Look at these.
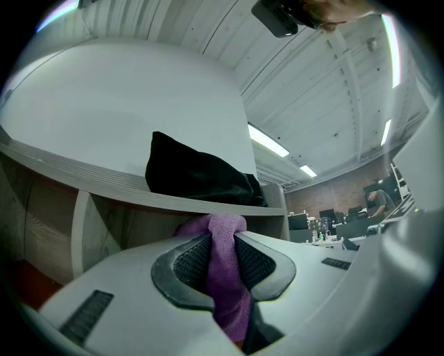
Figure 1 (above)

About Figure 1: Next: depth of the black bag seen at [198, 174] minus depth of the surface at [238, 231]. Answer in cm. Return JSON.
{"answer_cm": 6.1}
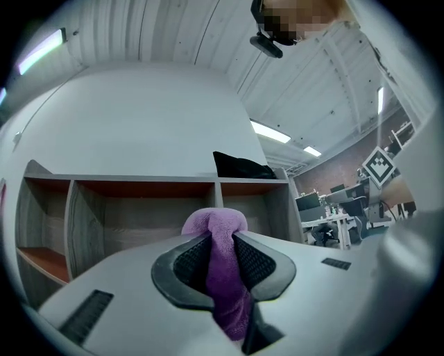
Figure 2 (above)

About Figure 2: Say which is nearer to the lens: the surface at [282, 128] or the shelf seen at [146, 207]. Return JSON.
{"answer": "shelf seen at [146, 207]"}
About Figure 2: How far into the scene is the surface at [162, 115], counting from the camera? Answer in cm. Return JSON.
{"answer_cm": 40.0}
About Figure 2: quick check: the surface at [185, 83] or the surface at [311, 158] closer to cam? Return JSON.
{"answer": "surface at [185, 83]"}
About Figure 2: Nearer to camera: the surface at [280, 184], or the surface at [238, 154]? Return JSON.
{"answer": "surface at [280, 184]"}
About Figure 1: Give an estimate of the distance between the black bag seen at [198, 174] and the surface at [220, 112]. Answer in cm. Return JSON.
{"answer_cm": 37.3}
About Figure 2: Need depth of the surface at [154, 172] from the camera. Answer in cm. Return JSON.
{"answer_cm": 29.8}
